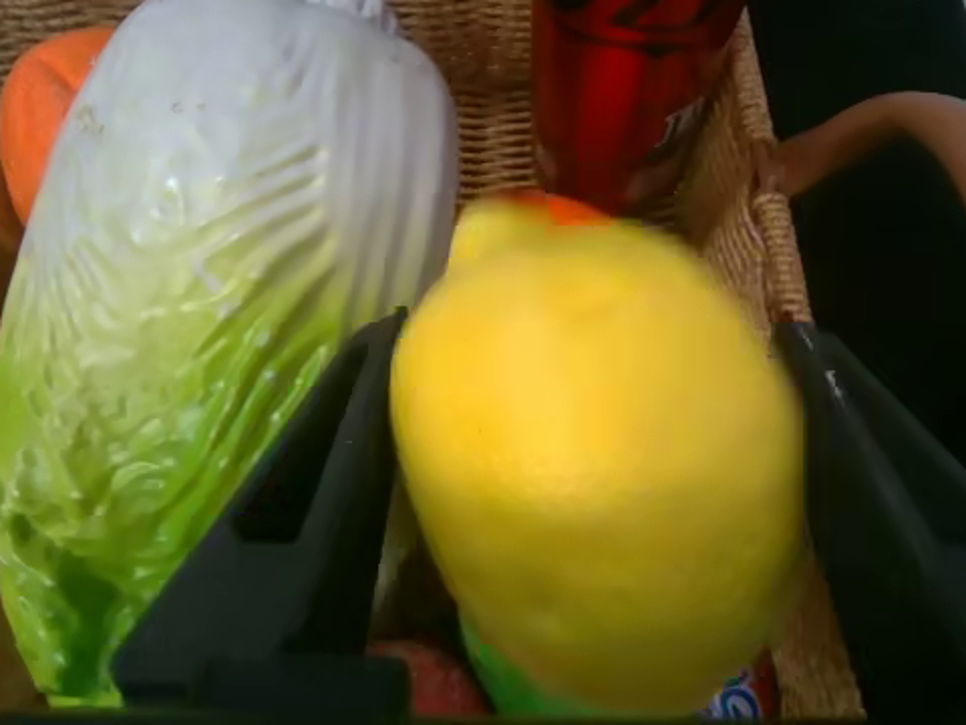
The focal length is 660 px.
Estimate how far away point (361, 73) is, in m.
0.146
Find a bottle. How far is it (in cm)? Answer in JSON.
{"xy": [628, 53], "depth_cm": 17.3}
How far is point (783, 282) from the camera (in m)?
0.189
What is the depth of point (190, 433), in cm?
12.8
